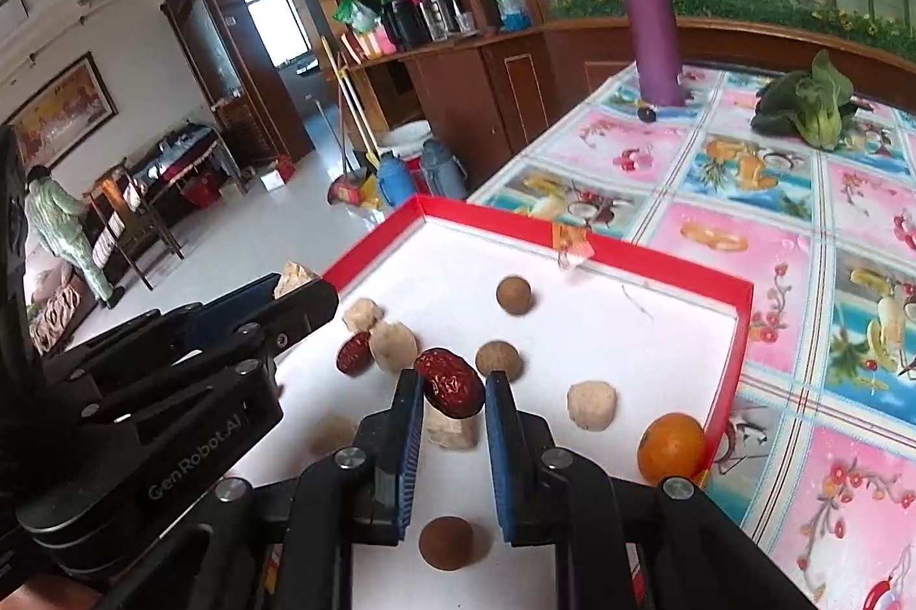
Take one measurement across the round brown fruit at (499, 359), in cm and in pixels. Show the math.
Physical size ≈ 2.5 cm
Edges: (476, 355), (523, 364)
Size in pixels = √((523 - 476)² + (364 - 355)²) = 48 px
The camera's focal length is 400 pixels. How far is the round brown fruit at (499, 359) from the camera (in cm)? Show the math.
Distance = focal length · physical size / size in pixels = 400 · 2.5 / 48 = 20.8 cm
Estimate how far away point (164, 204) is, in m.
3.071
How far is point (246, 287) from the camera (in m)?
0.160
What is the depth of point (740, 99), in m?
0.380
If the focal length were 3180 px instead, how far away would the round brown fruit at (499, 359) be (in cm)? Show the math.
Distance = focal length · physical size / size in pixels = 3180 · 2.5 / 48 = 165.6 cm
